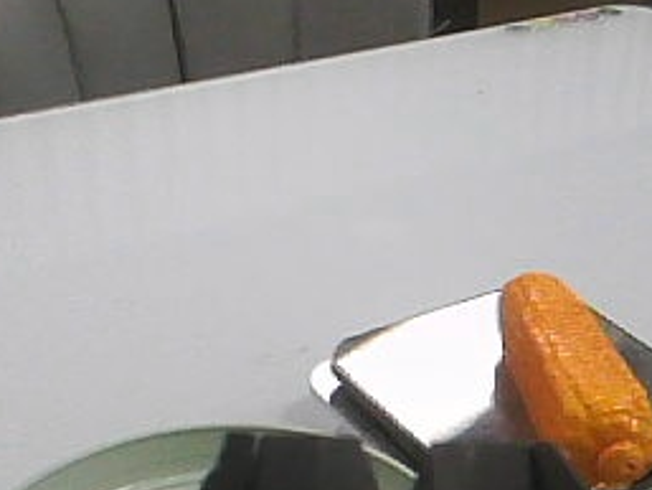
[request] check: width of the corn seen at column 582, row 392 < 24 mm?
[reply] no
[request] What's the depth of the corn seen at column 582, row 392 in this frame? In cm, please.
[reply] Depth: 47.6 cm.
